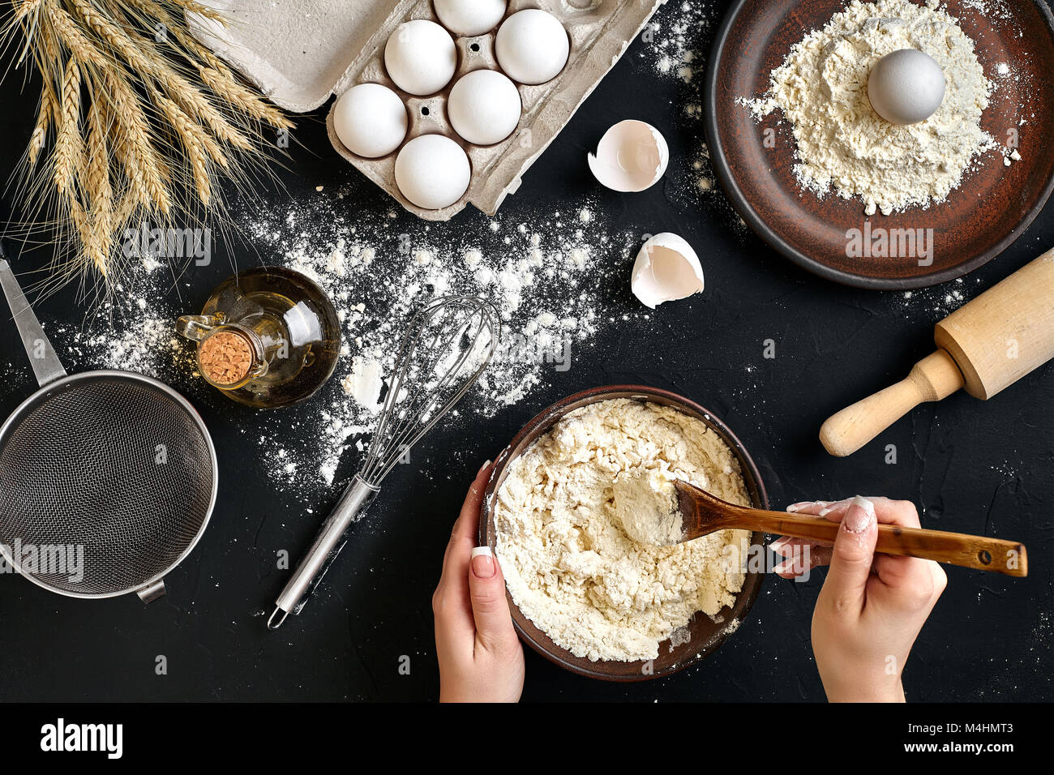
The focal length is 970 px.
less depth (the wooden spoon at (x=825, y=530) vs the broken eggshell at (x=631, y=156)) ... wooden spoon
distance camera to the spot at (x=893, y=152) (m) ... 0.587
depth to the metal whisk at (x=403, y=420) (m) ... 0.618
depth to the white egg at (x=432, y=171) (m) ... 0.560
the broken eggshell at (x=631, y=156) to the white egg at (x=432, y=171) dist (m) ... 0.127
depth of the spot at (x=414, y=620) (m) ... 0.615
